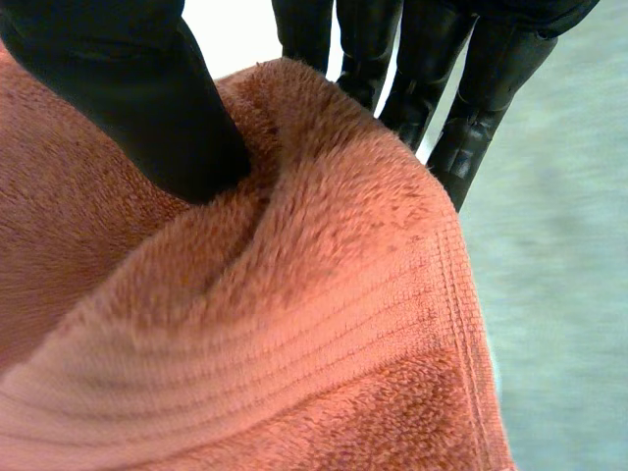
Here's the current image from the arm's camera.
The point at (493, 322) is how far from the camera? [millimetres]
Depth: 627 mm.
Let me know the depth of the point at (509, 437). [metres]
Close to 0.645 m.
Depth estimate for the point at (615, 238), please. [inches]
The point at (615, 238) sits about 19.7 in away.
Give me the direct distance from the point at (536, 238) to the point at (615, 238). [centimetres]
Somewhere around 9.2 cm.
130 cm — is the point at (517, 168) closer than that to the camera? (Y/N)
Y.
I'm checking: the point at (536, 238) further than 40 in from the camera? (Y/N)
N.
